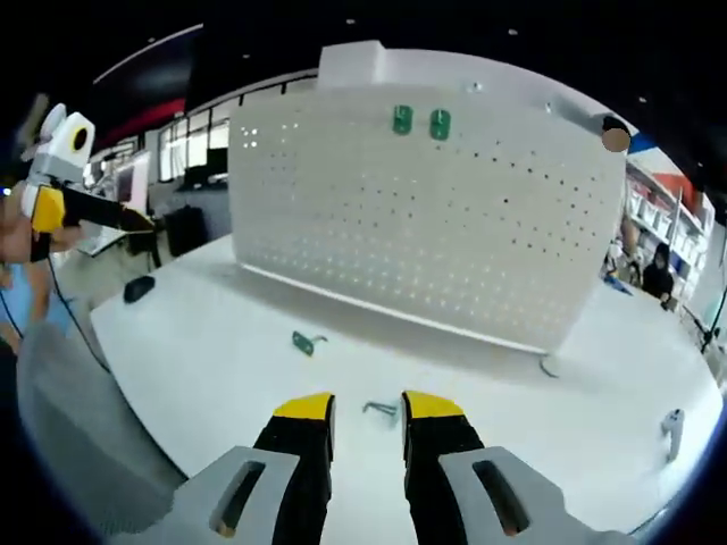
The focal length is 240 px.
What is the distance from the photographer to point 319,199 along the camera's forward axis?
1.230 ft

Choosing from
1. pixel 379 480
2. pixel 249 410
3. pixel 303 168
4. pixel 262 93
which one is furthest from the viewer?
pixel 262 93

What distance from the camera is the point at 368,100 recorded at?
275 mm

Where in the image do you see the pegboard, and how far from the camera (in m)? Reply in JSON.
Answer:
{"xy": [454, 216], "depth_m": 0.310}

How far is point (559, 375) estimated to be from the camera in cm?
28.9

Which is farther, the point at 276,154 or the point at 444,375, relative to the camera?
the point at 276,154

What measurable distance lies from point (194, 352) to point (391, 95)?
46.8 centimetres

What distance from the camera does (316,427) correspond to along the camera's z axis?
73mm

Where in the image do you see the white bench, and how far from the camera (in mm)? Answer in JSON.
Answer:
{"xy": [205, 341], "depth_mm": 305}

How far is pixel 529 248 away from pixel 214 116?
18.894 feet

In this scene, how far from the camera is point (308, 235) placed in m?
0.415

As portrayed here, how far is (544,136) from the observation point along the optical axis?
0.210m

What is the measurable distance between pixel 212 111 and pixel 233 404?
5.755 m

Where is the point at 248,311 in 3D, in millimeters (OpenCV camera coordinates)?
(-211, 54, 386)

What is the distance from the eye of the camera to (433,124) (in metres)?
0.263

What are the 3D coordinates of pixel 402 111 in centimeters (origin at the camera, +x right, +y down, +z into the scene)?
(4.8, -23.2, 26.8)

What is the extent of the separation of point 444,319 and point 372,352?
138mm

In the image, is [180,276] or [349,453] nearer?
[349,453]

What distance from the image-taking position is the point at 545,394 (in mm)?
260
